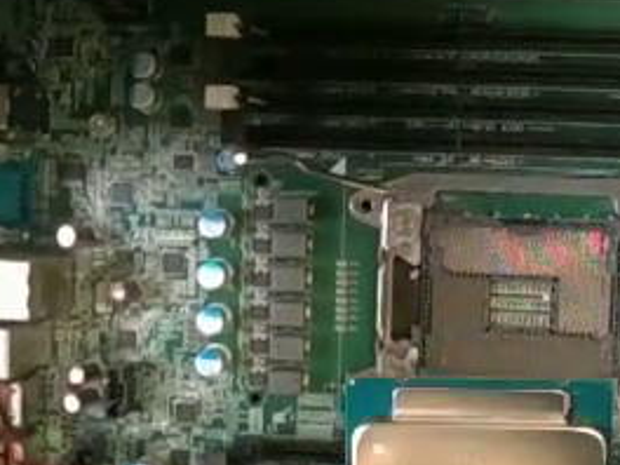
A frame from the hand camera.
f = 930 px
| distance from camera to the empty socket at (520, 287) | 0.27 m |
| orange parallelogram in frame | false |
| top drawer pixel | can't see any top drawer |
